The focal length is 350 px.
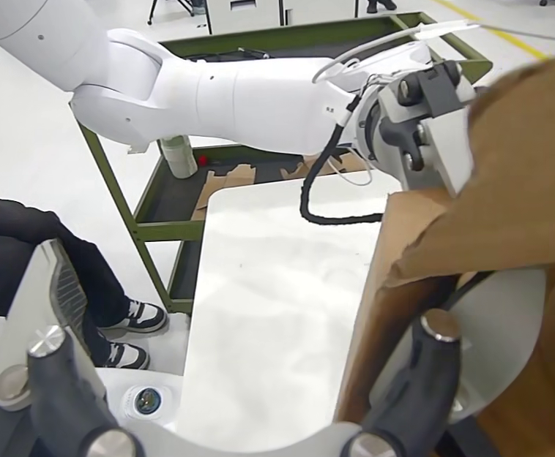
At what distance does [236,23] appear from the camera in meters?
1.543

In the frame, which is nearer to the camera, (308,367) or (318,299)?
(308,367)

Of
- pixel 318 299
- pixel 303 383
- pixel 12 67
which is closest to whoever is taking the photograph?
pixel 303 383

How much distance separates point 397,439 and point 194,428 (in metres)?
0.389

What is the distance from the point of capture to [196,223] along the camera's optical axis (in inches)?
30.92

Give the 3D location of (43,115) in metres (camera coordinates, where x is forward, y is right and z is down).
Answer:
(2.298, -1.647, -0.783)

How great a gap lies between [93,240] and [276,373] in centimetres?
128.2

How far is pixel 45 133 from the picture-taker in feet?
6.922

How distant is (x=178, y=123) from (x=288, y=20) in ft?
4.787

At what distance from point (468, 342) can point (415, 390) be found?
0.080 feet

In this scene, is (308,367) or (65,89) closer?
(65,89)

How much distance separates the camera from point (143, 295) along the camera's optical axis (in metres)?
1.216

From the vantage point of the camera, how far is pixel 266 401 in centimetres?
39.8

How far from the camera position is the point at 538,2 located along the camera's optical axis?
11.282 feet

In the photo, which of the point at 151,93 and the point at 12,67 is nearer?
the point at 151,93

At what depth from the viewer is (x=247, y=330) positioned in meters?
0.461

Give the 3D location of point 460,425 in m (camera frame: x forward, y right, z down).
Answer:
(0.084, 0.043, 0.047)

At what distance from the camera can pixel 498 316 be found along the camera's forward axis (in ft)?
0.284

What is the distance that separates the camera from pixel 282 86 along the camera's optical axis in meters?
0.313

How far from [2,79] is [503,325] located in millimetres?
3867

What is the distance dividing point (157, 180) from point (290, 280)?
57.9 centimetres

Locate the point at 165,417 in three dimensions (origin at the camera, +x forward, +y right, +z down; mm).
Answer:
(591, -198, 327)

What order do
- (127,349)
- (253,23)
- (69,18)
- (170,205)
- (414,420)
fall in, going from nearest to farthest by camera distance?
(414,420), (69,18), (170,205), (127,349), (253,23)
